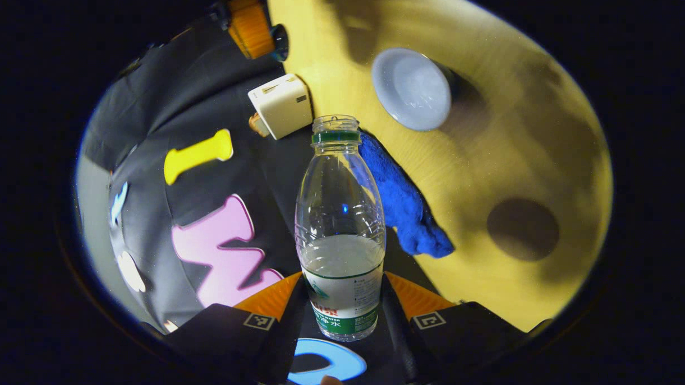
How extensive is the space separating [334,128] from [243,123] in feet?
2.186

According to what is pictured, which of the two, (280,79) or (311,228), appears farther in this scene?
(280,79)

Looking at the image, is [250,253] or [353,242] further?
[250,253]

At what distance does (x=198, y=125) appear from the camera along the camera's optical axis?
53.0 cm

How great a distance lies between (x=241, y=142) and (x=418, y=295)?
0.661 m

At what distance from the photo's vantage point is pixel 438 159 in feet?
0.691

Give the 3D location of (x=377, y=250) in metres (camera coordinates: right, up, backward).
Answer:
(0.021, -0.040, -0.105)

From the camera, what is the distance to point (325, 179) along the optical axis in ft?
0.316

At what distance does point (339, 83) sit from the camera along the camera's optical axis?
303 millimetres

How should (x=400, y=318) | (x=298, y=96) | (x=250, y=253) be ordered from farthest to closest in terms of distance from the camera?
1. (x=298, y=96)
2. (x=250, y=253)
3. (x=400, y=318)

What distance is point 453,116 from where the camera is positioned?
145 millimetres

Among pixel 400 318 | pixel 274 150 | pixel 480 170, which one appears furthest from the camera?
pixel 274 150

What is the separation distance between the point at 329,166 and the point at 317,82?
0.413 meters

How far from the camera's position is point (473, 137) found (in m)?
0.137

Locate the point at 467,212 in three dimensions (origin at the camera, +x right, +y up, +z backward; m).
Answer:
(0.170, -0.031, -0.205)

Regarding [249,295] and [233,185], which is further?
[233,185]

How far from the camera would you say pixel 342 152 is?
0.316 ft

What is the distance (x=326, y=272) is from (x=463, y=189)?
0.641ft

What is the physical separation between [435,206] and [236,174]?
53.2 cm

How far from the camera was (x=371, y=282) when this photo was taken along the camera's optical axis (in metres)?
0.104

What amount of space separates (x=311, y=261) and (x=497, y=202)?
197 millimetres

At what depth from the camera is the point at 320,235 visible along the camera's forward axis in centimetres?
9.8

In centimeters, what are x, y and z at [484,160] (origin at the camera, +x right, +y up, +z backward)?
(14.3, 3.7, -13.8)
